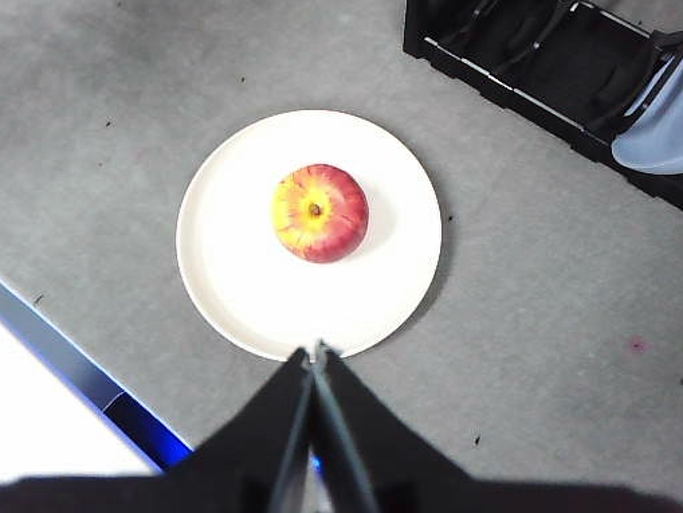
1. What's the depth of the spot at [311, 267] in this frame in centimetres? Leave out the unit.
46.1
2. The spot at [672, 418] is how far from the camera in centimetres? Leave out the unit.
42.6
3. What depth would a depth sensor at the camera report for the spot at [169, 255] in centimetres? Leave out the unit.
47.8
